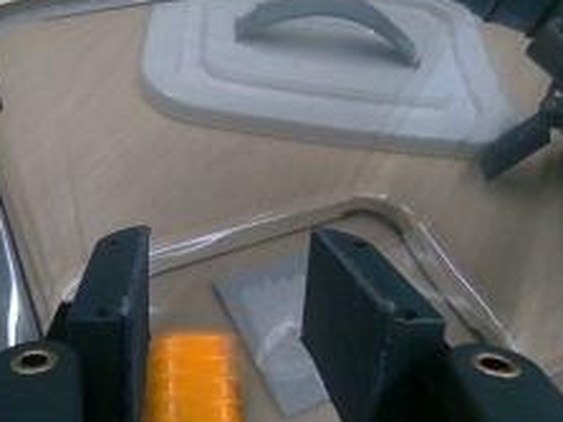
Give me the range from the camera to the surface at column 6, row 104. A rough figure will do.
16 cm.
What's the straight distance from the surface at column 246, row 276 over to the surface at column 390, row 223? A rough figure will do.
9 cm.
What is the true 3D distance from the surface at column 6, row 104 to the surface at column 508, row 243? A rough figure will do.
26 cm.
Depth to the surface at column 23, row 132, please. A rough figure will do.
17 cm.
